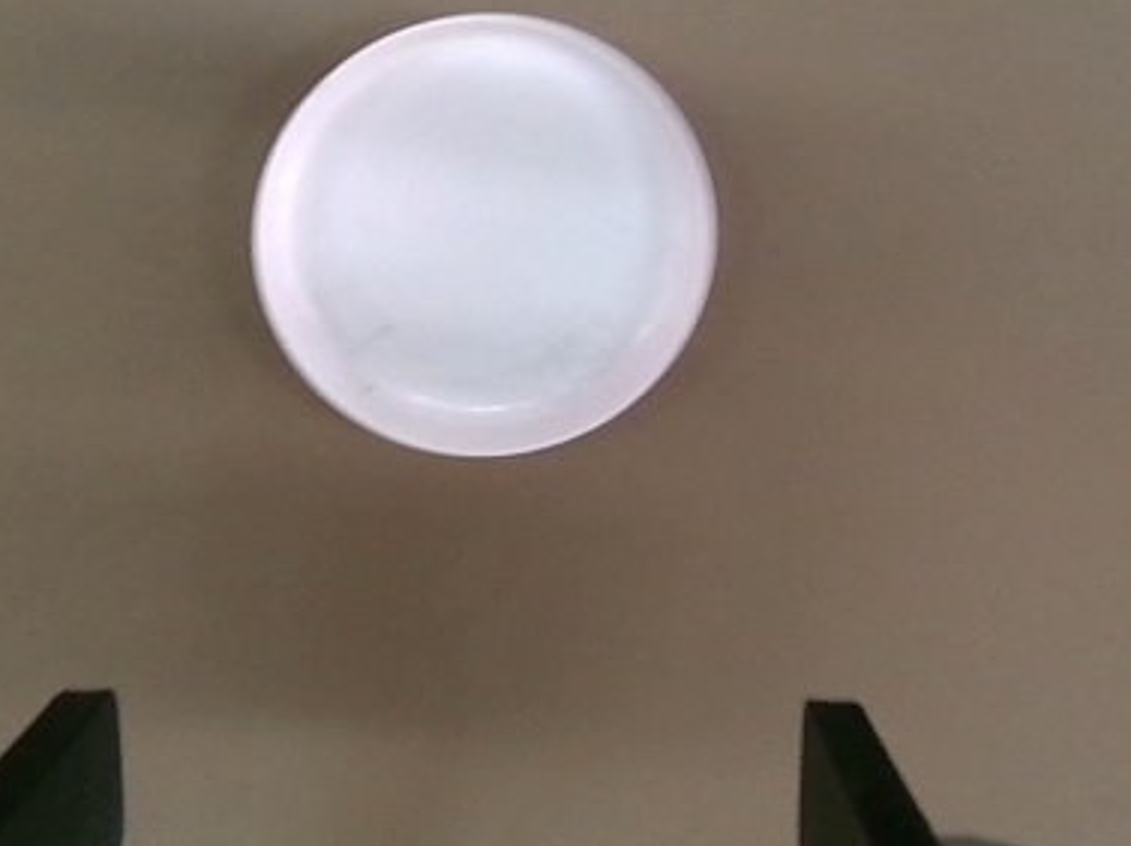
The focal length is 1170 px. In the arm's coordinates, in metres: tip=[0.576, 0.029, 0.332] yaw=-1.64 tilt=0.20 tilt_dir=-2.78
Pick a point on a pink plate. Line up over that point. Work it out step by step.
Pink plate: at (484, 238)
Going straight down, the gripper lands at: (445, 218)
Error right in the image ~ 0.016 m
Error up in the image ~ -0.010 m
Image right, in the arm's axes = (cos(yaw), sin(yaw)) = (cos(-1.64), sin(-1.64)) = (-0.069, -0.998)
Image up, in the arm's axes = (-sin(yaw), cos(yaw)) = (0.998, -0.069)
Move = error right * image right + error up * image up = 0.016 * (-0.069, -0.998) + (-0.010) * (0.998, -0.069) = (-0.011, -0.015) m
Target = tip + move = (0.576, 0.029) + (-0.011, -0.015) = (0.565, 0.014) m
Length of the move = sqrt((-0.011)**2 + (-0.015)**2) = 0.019 m
Already lined up (within 0.02 m)? 0.019 < 0.02, so yes
